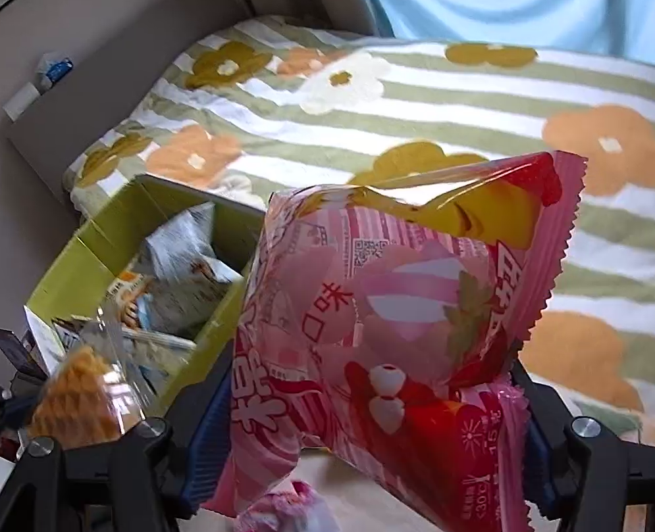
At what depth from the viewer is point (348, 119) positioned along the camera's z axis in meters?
0.949

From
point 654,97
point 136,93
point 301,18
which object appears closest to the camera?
point 654,97

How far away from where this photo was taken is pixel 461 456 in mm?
79

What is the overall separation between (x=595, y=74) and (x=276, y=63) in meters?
0.980

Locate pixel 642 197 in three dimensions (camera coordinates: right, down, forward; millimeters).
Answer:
(548, -114, 542)

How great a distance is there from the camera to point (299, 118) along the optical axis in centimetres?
102.8

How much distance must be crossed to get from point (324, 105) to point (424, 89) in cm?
26.9

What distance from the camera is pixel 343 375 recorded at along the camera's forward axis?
91mm

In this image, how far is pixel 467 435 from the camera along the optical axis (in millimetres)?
80

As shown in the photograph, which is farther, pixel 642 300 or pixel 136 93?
pixel 136 93

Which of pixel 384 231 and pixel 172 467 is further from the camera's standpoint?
pixel 384 231

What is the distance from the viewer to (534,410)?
0.271ft

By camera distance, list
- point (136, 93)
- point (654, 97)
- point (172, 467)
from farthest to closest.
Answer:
point (136, 93) > point (654, 97) > point (172, 467)

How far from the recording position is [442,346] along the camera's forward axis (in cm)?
8.5

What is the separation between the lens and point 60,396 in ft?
0.566

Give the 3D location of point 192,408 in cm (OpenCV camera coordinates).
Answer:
(-3.2, 3.4, 8.8)

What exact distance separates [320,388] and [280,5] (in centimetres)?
169.6

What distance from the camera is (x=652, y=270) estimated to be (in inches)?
18.60

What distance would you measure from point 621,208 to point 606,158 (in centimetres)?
12.6

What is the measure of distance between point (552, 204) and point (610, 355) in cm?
42.7

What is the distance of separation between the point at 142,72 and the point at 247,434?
4.946 ft

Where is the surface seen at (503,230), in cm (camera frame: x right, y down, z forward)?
(4.2, -0.8, 9.0)

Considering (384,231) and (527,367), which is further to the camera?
(527,367)
